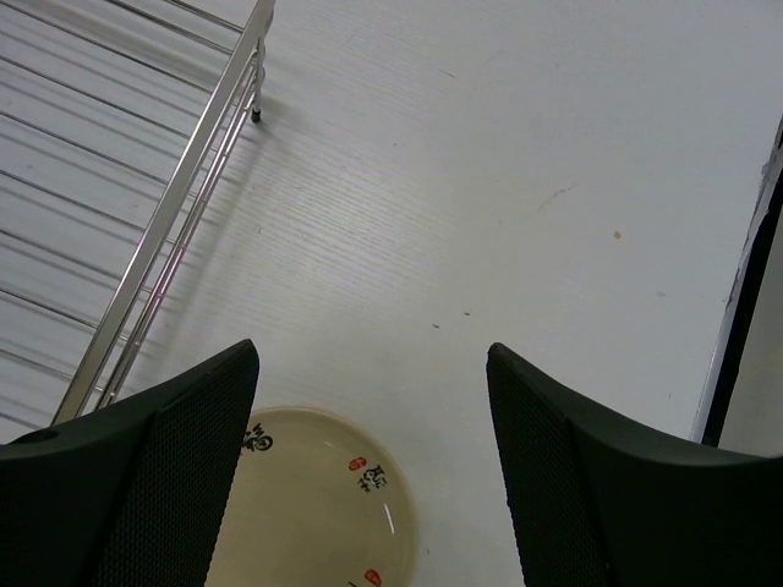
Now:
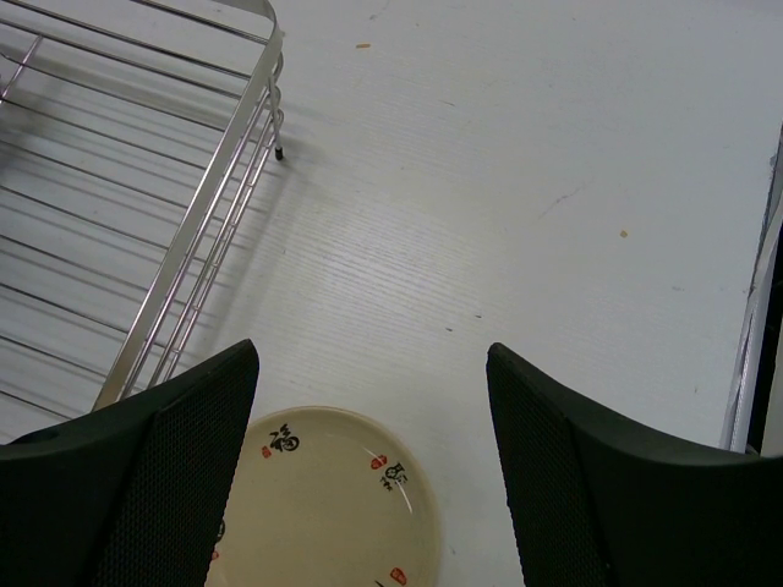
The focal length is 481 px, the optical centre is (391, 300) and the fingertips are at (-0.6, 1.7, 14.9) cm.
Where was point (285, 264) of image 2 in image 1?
[260, 245]
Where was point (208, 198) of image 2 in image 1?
[190, 171]
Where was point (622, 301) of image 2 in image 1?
[609, 305]
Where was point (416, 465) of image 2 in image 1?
[396, 468]
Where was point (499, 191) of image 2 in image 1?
[496, 179]
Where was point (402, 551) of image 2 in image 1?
[377, 552]
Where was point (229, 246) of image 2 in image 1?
[198, 221]
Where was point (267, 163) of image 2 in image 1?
[244, 126]
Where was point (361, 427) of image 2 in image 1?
[340, 428]
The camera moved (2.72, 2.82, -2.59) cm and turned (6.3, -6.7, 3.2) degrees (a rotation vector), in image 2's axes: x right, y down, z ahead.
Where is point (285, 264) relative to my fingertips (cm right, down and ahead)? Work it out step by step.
In image 1: (260, 245)
Lens distortion: small
Without the rotation = (260, 245) rotated by (-6.3, 6.7, -3.2) degrees = (318, 304)
Parallax in y = 304 − 264 = 40 px
Pixels from centre = 304 − 300 = 4 px
Depth = (focal length × move down − pixels from centre × move ahead) ÷ parallax = (481 × 2.82 − 4 × (-2.59)) ÷ 40 = (1356.42 − (-10.36)) ÷ 40 = 1366.78 ÷ 40 = 34.2 cm
Right of the camera = (x − centre x) × depth ÷ focal length = (285 − 391) × 34.2 ÷ 481 = -7.5 cm
Down from the camera = (y − centre y) × depth ÷ focal length = (264 − 300) × 34.2 ÷ 481 = -2.6 cm
From the fingertips = (right, down, depth) − fingertips = (-7.5, -2.6, 34.2) − (-0.6, 1.7, 14.9) = (-6.9, -4.3, 19.3) cm
Between the fingers? no
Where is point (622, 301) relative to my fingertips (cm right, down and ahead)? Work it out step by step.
In image 1: (609, 305)
Lens distortion: small
Without the rotation = (609, 305) rotated by (-6.3, 6.7, -3.2) degrees = (684, 345)
Parallax in x = 684 − 622 = 62 px
Pixels from centre = 684 − 391 = 293 px
Depth = (focal length × move right − pixels from centre × move ahead) ÷ parallax = (481 × 2.72 − 293 × (-2.59)) ÷ 62 = (1308.32 − (-758.87)) ÷ 62 = 2067.19 ÷ 62 = 33.3 cm
Right of the camera = (x − centre x) × depth ÷ focal length = (622 − 391) × 33.3 ÷ 481 = 16.0 cm
Down from the camera = (y − centre y) × depth ÷ focal length = (301 − 300) × 33.3 ÷ 481 = 0.1 cm
From the fingertips = (right, down, depth) − fingertips = (16.0, 0.1, 33.3) − (-0.6, 1.7, 14.9) = (16.6, -1.6, 18.4) cm
Between the fingers? no
